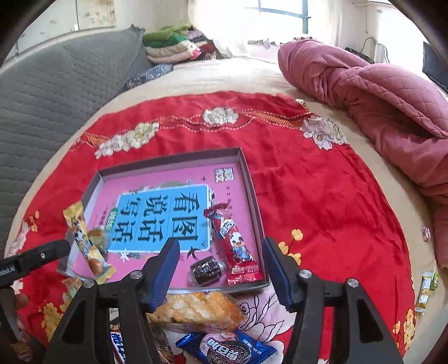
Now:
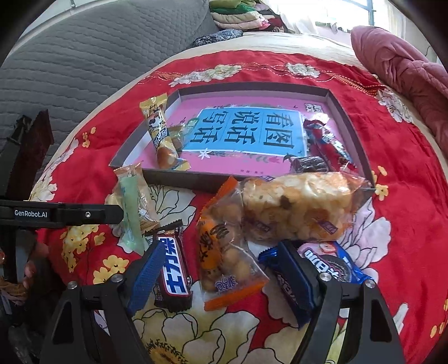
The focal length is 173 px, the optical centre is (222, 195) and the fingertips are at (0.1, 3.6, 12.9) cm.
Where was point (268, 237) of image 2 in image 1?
[180, 330]
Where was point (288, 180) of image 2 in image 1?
[177, 302]
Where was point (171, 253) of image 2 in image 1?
[120, 343]
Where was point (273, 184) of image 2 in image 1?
[166, 305]
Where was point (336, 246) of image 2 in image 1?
[236, 331]
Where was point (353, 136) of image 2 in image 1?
[256, 213]
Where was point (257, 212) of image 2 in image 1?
[161, 323]
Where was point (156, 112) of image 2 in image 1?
[77, 226]
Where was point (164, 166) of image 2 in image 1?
[96, 273]
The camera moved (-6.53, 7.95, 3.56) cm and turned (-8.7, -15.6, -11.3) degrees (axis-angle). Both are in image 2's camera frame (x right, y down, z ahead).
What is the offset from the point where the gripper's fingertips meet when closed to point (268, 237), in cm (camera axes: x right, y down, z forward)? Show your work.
Same point in image 1: (180, 330)
Lens distortion: too large to triangulate
Depth by eye ≈ 13.1 cm
Right of the camera ≈ 3.7 cm
Down from the camera ≈ 3.3 cm
From the fingertips = (right, down, depth) − fingertips = (3.7, 3.3, 13.1) − (0.1, 3.6, 12.9) = (3.6, -0.3, 0.2) cm
Between the fingers? maybe
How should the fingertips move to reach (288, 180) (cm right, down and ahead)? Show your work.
Same point in image 1: (177, 302)
Lens distortion: too large to triangulate
Depth by eye ≈ 11.4 cm
Right of the camera ≈ 4.6 cm
Down from the camera ≈ -1.1 cm
From the fingertips = (right, down, depth) − fingertips = (4.6, -1.1, 11.4) − (0.1, 3.6, 12.9) = (4.5, -4.7, -1.5) cm
Between the fingers? no
